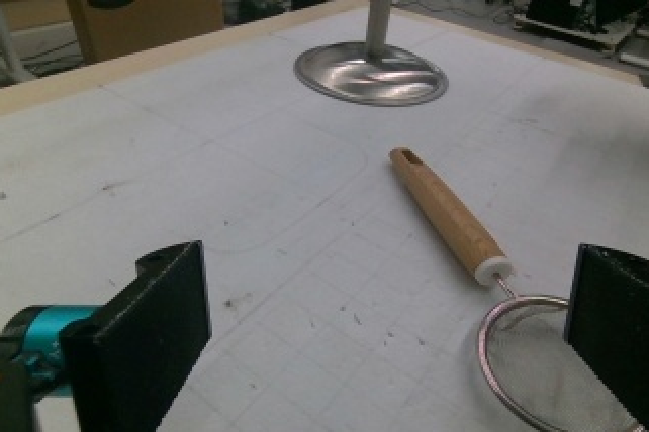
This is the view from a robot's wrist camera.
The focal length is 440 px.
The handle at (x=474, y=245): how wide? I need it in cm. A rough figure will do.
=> Probably around 2 centimetres.
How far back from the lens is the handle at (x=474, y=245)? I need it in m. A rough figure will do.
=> Roughly 0.22 metres.
